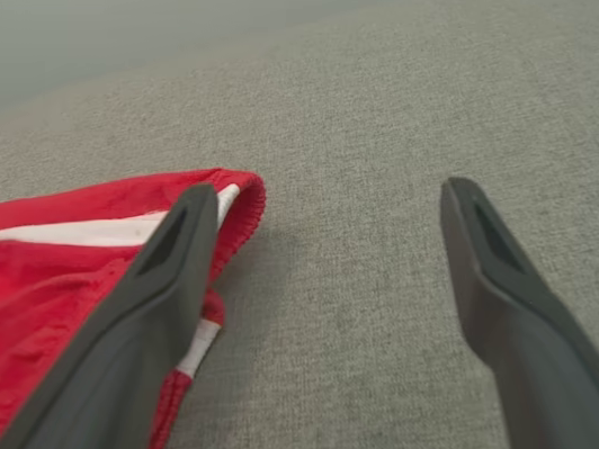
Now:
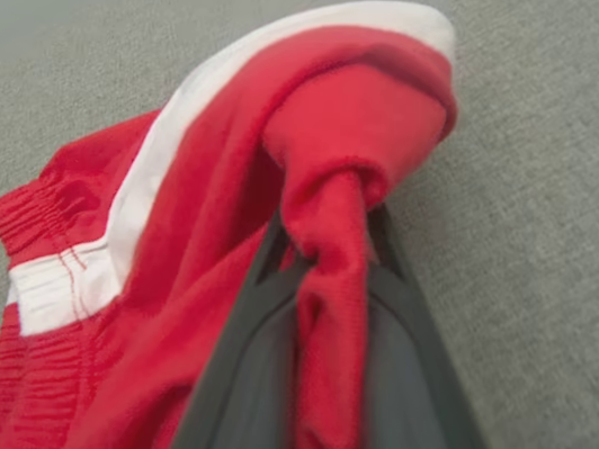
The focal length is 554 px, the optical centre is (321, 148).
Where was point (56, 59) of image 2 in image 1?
[296, 74]
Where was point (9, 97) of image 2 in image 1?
[247, 98]
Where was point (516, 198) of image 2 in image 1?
out of view
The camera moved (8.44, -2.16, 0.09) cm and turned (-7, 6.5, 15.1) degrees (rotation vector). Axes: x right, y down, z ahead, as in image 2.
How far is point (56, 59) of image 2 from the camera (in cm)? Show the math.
In image 1: (296, 74)
Lens distortion: small
Without the rotation = (296, 74) rotated by (7, -6.5, -15.1) degrees = (203, 21)
Disparity in x = 203 - 56 = 147 px
Pixels from centre = 203 - 321 = -118 px
Depth = (focal length * move right - pixels from centre * move ahead) / disparity = (554 * 8.44 - (-118) * 0.09) / 147 = (4675.76 - (-10.62)) / 147 = 4686.38 / 147 = 31.9 cm
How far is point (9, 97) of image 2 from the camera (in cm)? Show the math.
In image 1: (247, 98)
Lens distortion: small
Without the rotation = (247, 98) rotated by (7, -6.5, -15.1) degrees = (160, 58)
Disparity in x = 160 - 9 = 151 px
Pixels from centre = 160 - 321 = -161 px
Depth = (focal length * move right - pixels from centre * move ahead) / disparity = (554 * 8.44 - (-161) * 0.09) / 151 = (4675.76 - (-14.49)) / 151 = 4690.25 / 151 = 31.1 cm
